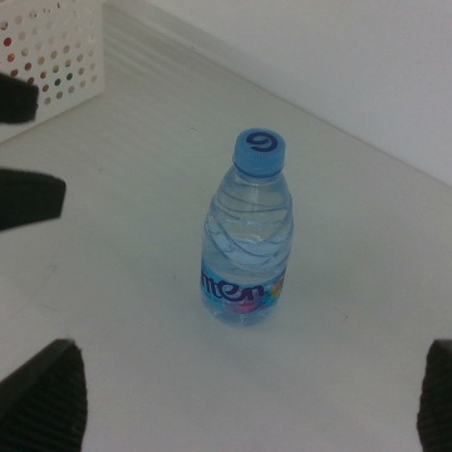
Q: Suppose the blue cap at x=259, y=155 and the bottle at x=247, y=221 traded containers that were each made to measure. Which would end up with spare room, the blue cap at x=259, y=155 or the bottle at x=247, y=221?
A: the blue cap
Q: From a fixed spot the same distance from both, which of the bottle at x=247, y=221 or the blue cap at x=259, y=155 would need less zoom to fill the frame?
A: the bottle
